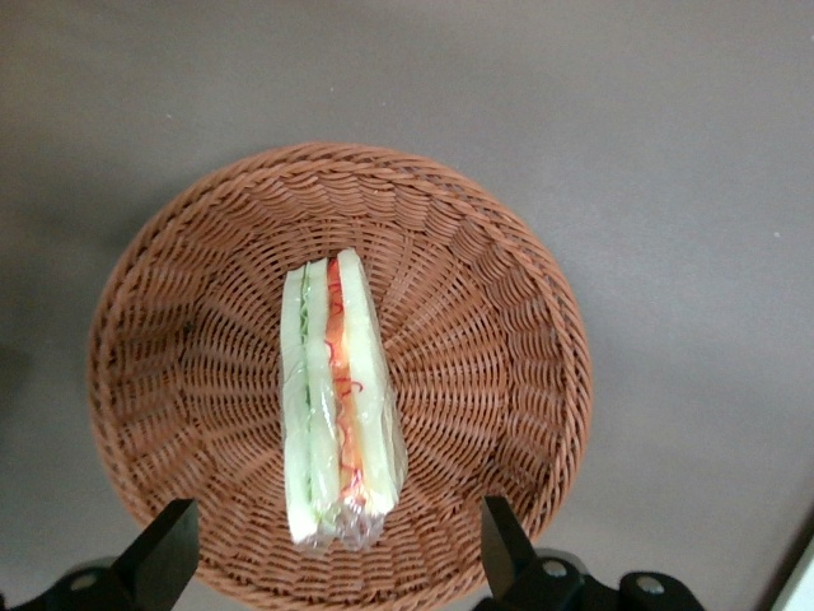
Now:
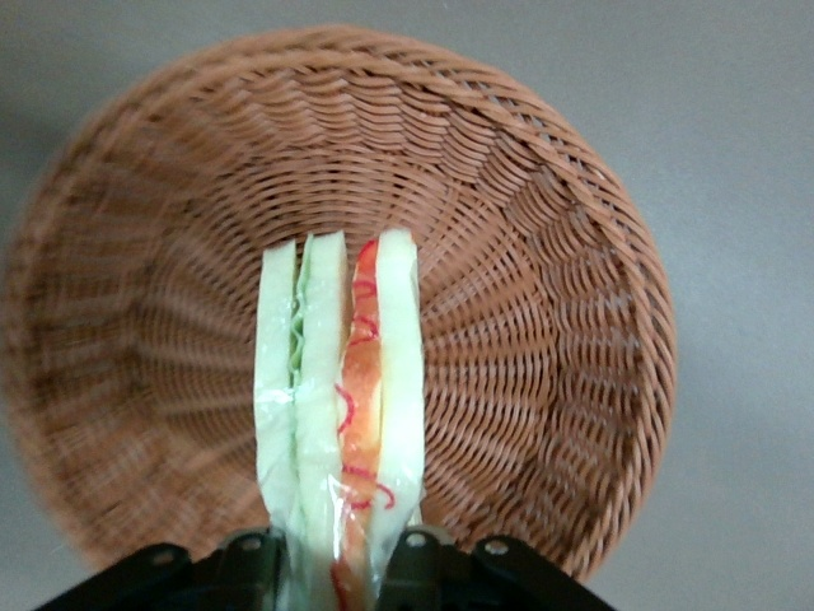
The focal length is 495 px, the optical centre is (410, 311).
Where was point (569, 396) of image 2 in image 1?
[521, 381]
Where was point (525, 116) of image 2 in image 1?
[448, 184]
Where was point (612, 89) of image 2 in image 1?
[518, 146]
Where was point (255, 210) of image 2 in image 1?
[263, 274]
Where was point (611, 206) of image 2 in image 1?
[519, 239]
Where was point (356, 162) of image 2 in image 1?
[334, 227]
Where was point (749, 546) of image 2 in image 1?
[691, 483]
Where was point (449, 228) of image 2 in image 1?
[409, 267]
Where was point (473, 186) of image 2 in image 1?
[423, 233]
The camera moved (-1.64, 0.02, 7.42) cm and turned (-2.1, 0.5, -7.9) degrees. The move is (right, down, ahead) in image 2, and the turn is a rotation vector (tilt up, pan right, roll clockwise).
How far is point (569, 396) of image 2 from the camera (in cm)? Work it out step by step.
Match in image 1: (521, 381)
Lens distortion: small
Corrected for the turn = (521, 381) rotated by (2.1, -0.5, 7.9) degrees = (507, 377)
Parallax in x = 507 - 569 = -62 px
Pixels from centre = 507 - 410 = 97 px
Depth = (focal length * move right - pixels from centre * move ahead) / parallax = (495 * (-1.64) - 97 * 7.42) / (-62) = (-811.8 - 719.74) / (-62) = -1531.54 / (-62) = 24.7 cm
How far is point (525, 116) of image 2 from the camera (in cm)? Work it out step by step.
Match in image 1: (448, 184)
Lens distortion: small
Corrected for the turn = (448, 184) rotated by (2.1, -0.5, 7.9) degrees = (463, 171)
Parallax in x = 463 - 525 = -62 px
Pixels from centre = 463 - 410 = 53 px
Depth = (focal length * move right - pixels from centre * move ahead) / parallax = (495 * (-1.64) - 53 * 7.42) / (-62) = (-811.8 - 393.26) / (-62) = -1205.06 / (-62) = 19.4 cm
